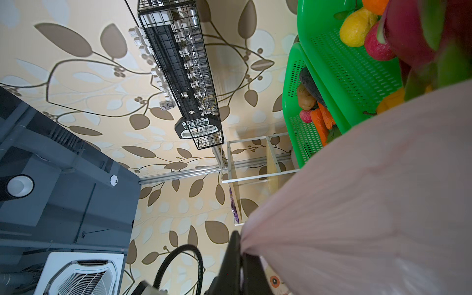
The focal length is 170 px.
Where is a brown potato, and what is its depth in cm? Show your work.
Location: (307, 101)
Opposite edges: (296, 90), (312, 107)
Size in the image = √((312 - 296)² + (107 - 90)²) = 23 px
Actual size ≈ 6.9 cm
Depth = focal length × actual size / size in the image = 170 × 6.9 / 23 = 51.0 cm
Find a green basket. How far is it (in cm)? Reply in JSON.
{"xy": [359, 80], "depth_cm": 27.4}
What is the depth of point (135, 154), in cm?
81.9
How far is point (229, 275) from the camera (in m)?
0.061
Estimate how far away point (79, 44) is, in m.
0.414
